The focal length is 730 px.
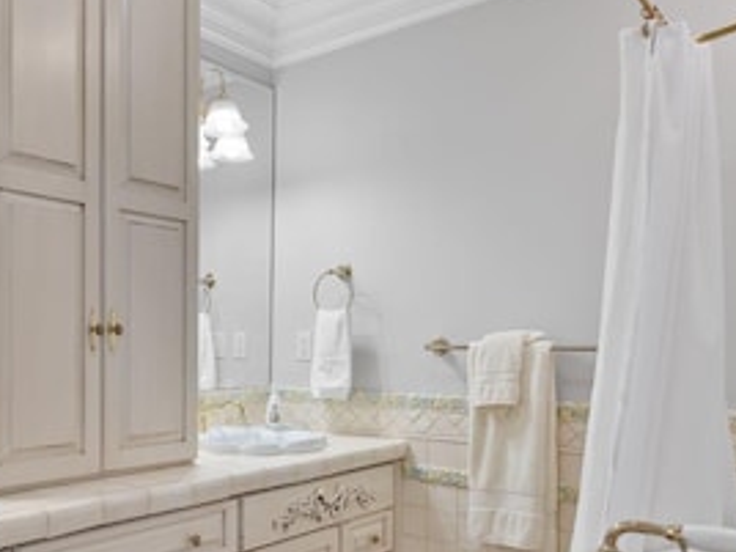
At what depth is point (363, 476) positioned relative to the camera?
2.52 meters

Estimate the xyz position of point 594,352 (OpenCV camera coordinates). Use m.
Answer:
(0.66, 0.26, 2.54)

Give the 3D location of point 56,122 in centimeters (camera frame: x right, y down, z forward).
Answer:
(-76, -38, 170)

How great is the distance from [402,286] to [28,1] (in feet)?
5.42

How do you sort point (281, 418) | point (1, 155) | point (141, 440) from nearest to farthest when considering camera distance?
point (1, 155), point (141, 440), point (281, 418)

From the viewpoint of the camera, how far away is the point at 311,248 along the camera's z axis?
306 cm

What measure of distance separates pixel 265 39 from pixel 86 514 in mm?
2250

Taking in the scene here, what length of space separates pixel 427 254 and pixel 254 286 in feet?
2.37

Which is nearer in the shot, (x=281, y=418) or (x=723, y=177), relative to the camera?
(x=723, y=177)

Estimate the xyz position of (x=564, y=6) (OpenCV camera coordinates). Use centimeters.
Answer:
(58, -85, 271)

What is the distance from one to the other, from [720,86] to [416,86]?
3.06ft

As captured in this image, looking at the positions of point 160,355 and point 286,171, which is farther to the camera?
point 286,171

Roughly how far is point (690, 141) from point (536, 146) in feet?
1.93

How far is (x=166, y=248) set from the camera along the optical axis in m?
2.01

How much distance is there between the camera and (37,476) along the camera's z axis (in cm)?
157

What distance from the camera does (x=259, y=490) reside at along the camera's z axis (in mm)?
1987

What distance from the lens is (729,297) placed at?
7.89 ft

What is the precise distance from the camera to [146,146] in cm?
197

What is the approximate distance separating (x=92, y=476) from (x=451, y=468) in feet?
4.48

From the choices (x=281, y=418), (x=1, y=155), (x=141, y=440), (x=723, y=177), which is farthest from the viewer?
(x=281, y=418)

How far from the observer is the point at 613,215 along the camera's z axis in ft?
7.01

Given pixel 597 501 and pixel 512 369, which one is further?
pixel 512 369

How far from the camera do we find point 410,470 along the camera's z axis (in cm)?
274
